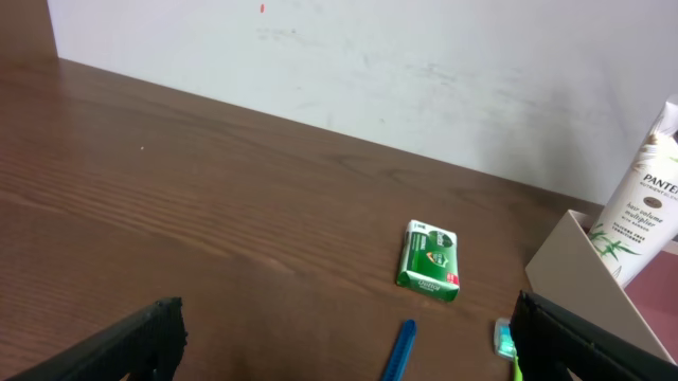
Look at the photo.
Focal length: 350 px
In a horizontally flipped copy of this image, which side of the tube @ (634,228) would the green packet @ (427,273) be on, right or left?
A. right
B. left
A
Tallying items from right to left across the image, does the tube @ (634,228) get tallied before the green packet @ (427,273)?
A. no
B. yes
B
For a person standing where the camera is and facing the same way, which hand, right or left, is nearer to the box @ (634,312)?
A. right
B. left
A
